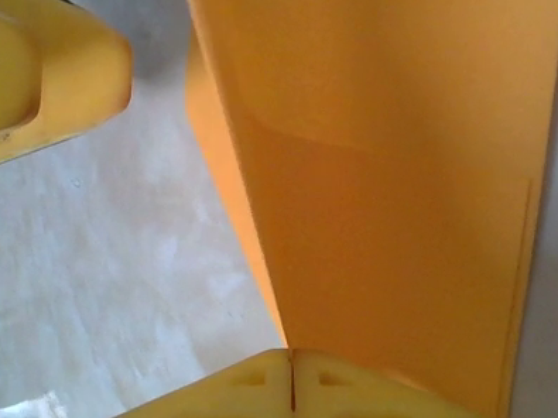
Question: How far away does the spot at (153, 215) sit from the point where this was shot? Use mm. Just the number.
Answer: 170

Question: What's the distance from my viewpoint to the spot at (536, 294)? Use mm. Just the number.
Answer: 84

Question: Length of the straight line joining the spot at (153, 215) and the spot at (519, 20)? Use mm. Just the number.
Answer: 120

